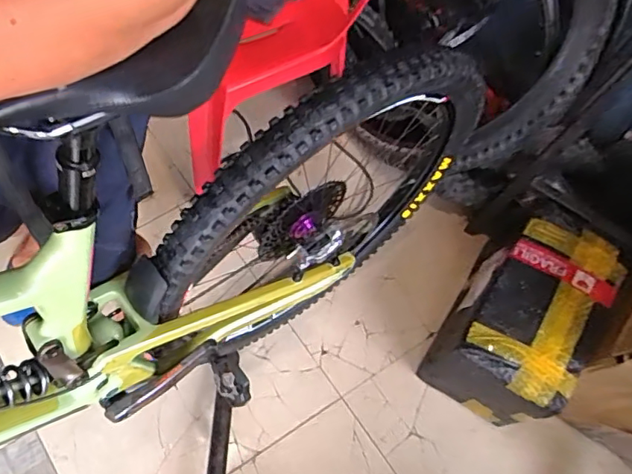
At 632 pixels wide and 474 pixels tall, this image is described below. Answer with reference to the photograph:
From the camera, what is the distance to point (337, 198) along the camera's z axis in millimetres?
980

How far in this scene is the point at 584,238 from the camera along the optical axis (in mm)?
1164

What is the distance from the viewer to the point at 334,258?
0.875 m

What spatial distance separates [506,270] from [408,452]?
420mm

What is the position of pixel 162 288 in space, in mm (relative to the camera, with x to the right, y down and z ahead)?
(-197, 66, 651)

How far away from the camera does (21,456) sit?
0.972 meters

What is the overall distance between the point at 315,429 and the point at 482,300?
41.9 centimetres

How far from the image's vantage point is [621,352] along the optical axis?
3.393 feet

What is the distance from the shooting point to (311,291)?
34.80 inches

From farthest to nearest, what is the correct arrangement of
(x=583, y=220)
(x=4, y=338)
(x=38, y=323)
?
1. (x=583, y=220)
2. (x=4, y=338)
3. (x=38, y=323)

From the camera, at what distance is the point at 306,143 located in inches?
24.70

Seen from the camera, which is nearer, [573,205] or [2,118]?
[2,118]

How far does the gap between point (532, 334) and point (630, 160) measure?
19.29 inches

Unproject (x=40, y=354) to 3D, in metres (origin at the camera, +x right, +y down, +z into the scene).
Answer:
(-0.321, 0.137, 0.562)

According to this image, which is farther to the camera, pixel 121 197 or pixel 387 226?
pixel 387 226

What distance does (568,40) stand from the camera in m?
1.071

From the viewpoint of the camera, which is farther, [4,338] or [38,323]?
[4,338]

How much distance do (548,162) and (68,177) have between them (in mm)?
1022

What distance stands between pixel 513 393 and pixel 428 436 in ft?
0.710

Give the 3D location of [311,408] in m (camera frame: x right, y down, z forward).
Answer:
(-0.015, 0.370, 1.143)

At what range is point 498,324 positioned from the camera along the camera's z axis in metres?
1.077

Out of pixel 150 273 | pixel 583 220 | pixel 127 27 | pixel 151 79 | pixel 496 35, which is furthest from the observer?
pixel 496 35

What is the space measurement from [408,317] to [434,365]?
14.9 cm
